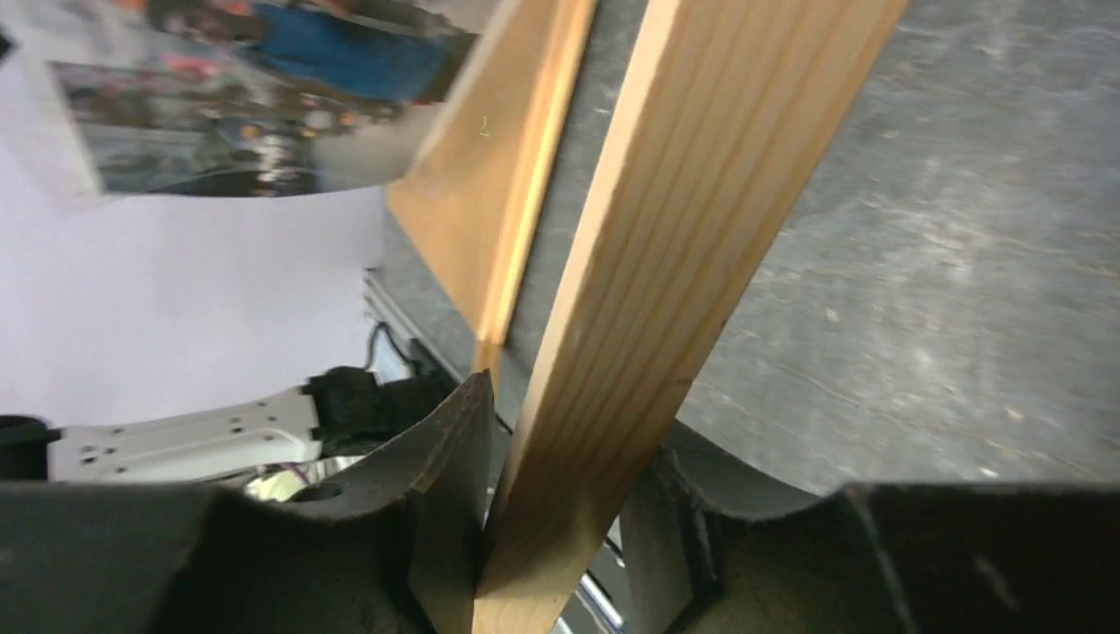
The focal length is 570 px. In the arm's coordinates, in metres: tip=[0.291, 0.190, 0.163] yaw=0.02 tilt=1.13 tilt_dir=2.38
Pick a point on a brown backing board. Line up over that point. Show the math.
Brown backing board: pixel (748, 66)
Going straight down, the gripper lands at: (866, 319)
Error right in the image ≈ 0.078 m, after correcting for the viewing angle (in raw pixels, the point is left of the landing spot)
Error up in the image ≈ 0.060 m
Image right, in the arm's axes = (cos(yaw), sin(yaw)) = (cos(0.02), sin(0.02)) = (1.000, 0.020)
Image up, in the arm's axes = (-sin(yaw), cos(yaw)) = (-0.020, 1.000)
Move = error right · image right + error up · image up = 0.078 · (1.000, 0.020) + 0.060 · (-0.020, 1.000) = (0.077, 0.062) m
Goal = tip + move = (0.291, 0.190) + (0.077, 0.062) = (0.368, 0.252) m
Distance to move = √(0.077² + 0.062²) = 0.099 m
Lined up before the move (within 0.02 m)? 0.099 ≥ 0.02, so no
